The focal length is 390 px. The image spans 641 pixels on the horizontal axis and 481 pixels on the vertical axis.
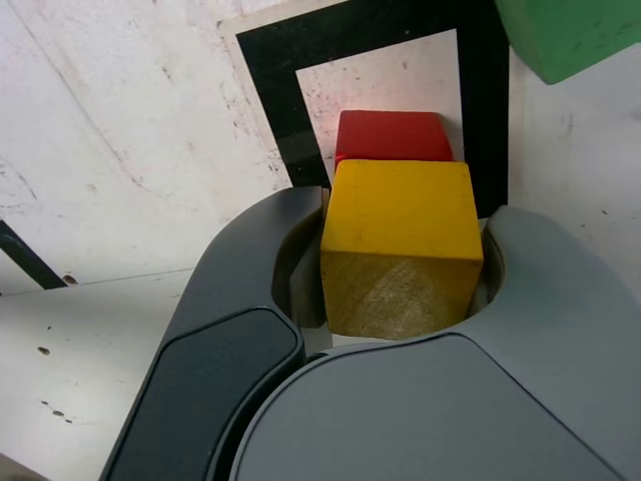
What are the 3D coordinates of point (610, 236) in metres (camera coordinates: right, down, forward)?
(0.143, -0.002, 0.189)

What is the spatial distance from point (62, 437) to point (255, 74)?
46.4cm

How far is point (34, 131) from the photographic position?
18.1 centimetres

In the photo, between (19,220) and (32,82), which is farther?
(19,220)

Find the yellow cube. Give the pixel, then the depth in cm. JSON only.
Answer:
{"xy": [401, 214], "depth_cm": 10.2}

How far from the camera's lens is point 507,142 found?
0.16 m

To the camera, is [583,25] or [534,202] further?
[534,202]

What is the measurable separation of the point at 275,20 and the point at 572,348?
5.42 inches

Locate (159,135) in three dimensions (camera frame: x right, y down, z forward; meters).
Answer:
(-0.071, -0.048, 0.176)

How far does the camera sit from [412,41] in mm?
142

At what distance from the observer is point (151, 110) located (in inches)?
6.64

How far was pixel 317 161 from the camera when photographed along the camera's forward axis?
178 mm

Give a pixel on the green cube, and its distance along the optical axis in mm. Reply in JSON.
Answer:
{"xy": [571, 35], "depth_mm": 104}

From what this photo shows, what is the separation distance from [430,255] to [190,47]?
0.12 metres

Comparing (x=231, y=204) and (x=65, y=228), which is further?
(x=65, y=228)

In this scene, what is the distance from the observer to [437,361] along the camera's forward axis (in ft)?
0.20

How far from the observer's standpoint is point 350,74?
0.497 feet

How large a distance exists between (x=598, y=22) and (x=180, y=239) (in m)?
0.20

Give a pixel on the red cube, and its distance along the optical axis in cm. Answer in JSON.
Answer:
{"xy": [391, 136], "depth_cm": 14.1}

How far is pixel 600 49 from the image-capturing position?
10.6 centimetres
